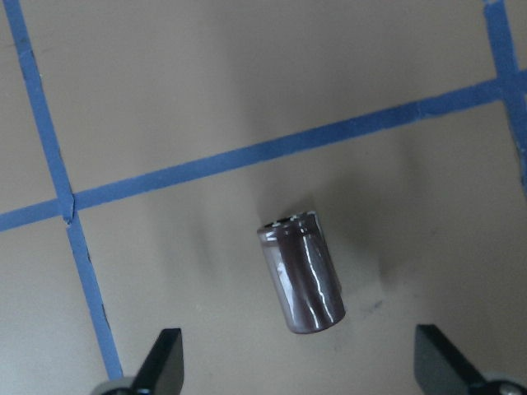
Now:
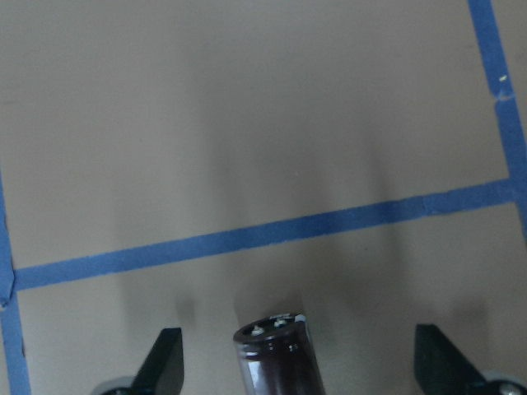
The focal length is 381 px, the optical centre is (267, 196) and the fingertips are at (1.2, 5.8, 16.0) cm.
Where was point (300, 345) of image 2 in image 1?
[311, 232]
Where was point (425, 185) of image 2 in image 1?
[419, 92]
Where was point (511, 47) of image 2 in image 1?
out of view
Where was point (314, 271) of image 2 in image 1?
[323, 176]
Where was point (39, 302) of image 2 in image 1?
[97, 218]
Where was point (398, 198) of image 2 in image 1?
[394, 106]
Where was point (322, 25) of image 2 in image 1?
out of view
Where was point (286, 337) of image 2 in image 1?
[299, 225]
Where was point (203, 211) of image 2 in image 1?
[224, 132]
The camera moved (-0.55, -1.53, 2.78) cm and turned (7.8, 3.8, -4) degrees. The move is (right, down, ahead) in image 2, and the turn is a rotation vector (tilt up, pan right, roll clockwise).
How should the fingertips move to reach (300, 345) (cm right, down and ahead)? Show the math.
Match in image 1: (311, 232)
Lens distortion: small
Corrected for the turn = (311, 232) rotated by (-7.8, -3.8, 4) degrees = (282, 287)
Parallax in y = 287 − 345 = -58 px
Pixels from centre = 287 − 196 = 91 px
Depth = (focal length × move down − pixels from centre × move ahead) / parallax = (381 × (-1.53) − 91 × 2.78) / (-58) = (-582.93 − 252.98) / (-58) = -835.91 / (-58) = 14.4 cm
Right of the camera = (x − centre x) × depth / focal length = (300 − 267) × 14.4 / 381 = 1.2 cm
Down from the camera = (y − centre y) × depth / focal length = (345 − 196) × 14.4 / 381 = 5.6 cm
Offset = (right, down, depth) − fingertips = (1.2, 5.6, 14.4) − (1.2, 5.8, 16.0) = (0.0, -0.2, -1.6) cm
If I closed now, would that point be between the fingertips? yes
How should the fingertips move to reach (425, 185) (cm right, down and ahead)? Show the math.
Match in image 1: (419, 92)
Lens distortion: small
Corrected for the turn = (419, 92) rotated by (-7.8, -3.8, 4) degrees = (392, 157)
Parallax in x = 392 − 425 = -33 px
Pixels from centre = 392 − 267 = 125 px
Depth = (focal length × move right − pixels from centre × move ahead) / parallax = (381 × (-0.55) − 125 × 2.78) / (-33) = (-209.55 − 347.5) / (-33) = -557.05 / (-33) = 16.9 cm
Right of the camera = (x − centre x) × depth / focal length = (425 − 267) × 16.9 / 381 = 7.0 cm
Down from the camera = (y − centre y) × depth / focal length = (185 − 196) × 16.9 / 381 = -0.5 cm
Offset = (right, down, depth) − fingertips = (7.0, -0.5, 16.9) − (1.2, 5.8, 16.0) = (5.8, -6.3, 0.9) cm
If I closed now, would that point be between the fingertips? no
